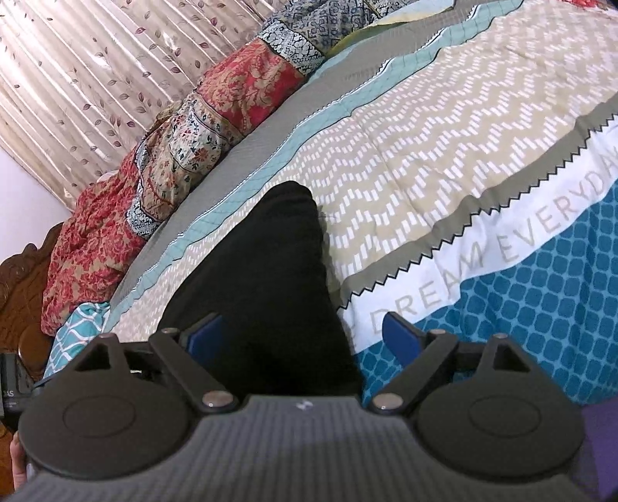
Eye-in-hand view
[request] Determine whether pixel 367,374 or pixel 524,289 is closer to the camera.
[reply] Pixel 524,289
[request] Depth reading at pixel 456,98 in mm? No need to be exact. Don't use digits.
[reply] Two hundred thirty-seven millimetres
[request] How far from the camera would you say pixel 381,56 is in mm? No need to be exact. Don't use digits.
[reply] Four hundred twenty-two millimetres
